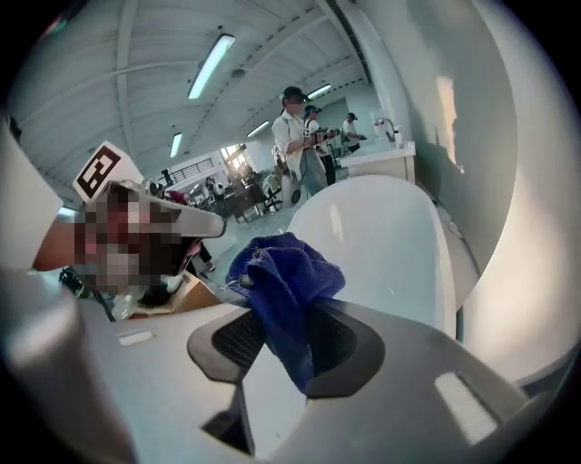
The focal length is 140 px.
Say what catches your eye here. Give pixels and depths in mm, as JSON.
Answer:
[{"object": "crumpled blue cloth", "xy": [283, 281], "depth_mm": 92}]

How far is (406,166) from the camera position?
685mm

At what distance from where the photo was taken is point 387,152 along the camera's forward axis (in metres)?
0.693

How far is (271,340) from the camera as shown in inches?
3.49

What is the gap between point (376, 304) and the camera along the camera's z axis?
2.070 feet

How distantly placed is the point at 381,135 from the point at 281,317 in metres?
2.660

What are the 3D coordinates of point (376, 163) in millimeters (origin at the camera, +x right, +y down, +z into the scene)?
(563, -441, 780)

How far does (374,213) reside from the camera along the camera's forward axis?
2.378 feet

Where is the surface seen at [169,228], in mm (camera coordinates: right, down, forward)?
(-114, 0, 103)

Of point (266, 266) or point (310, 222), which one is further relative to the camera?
point (310, 222)

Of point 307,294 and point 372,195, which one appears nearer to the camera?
point 307,294

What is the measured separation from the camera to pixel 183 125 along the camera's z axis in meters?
2.095

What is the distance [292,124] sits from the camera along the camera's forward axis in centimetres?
101.9

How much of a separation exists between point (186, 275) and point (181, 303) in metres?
0.361

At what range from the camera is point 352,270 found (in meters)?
0.839

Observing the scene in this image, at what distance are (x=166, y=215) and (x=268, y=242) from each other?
0.326ft

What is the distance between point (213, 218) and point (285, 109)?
4.609 feet

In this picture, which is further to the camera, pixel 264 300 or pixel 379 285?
pixel 379 285
